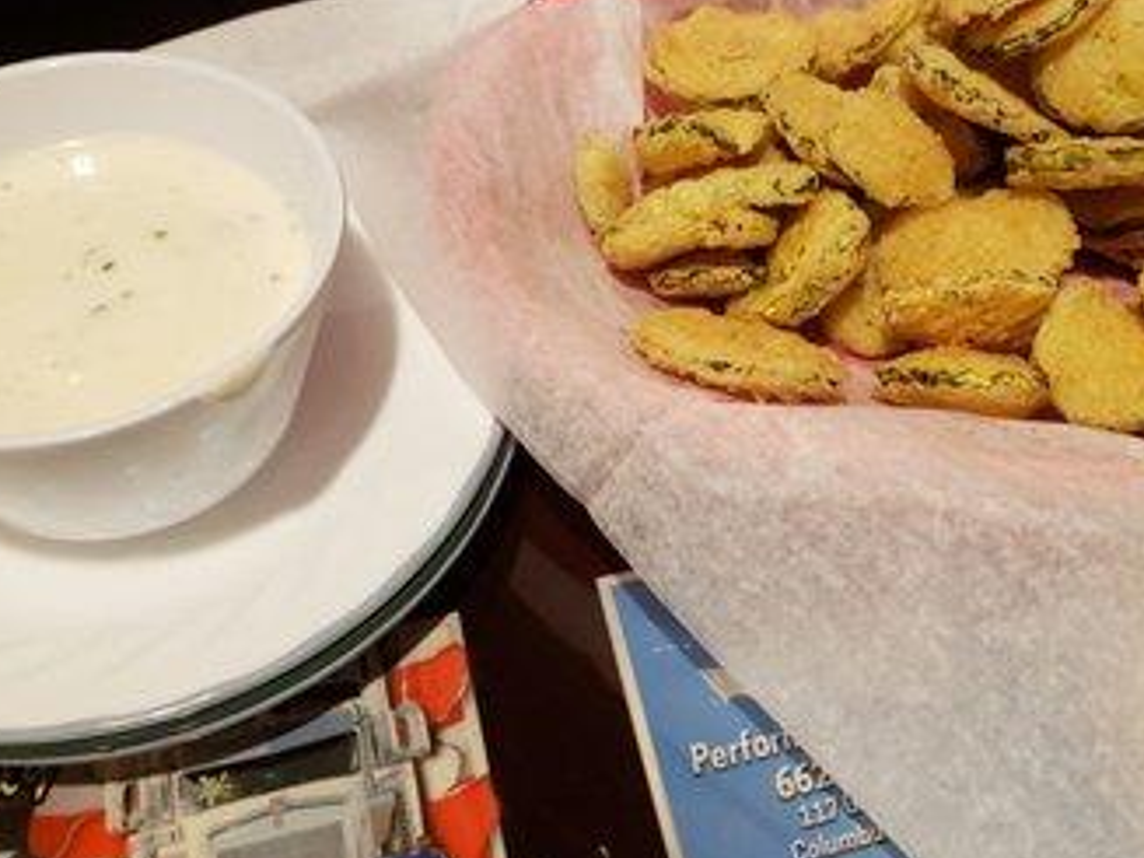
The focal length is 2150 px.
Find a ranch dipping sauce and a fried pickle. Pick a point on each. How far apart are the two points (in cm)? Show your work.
Ranch dipping sauce: pixel (71, 285), depth ≈ 39.7 cm
Fried pickle: pixel (739, 355), depth ≈ 39.5 cm
Offset in the image plane ≈ 12.4 cm
Depth offset = 39.7 − 39.5 = 0.2 cm
Straight-line distance = √(offset in the image plane² + depth offset²) = √(12.4² + 0.2²) = 12.4 cm
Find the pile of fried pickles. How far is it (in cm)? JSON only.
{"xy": [1044, 169], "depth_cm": 42.4}
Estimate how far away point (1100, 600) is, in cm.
36.6
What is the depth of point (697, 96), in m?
0.449
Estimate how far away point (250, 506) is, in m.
0.397
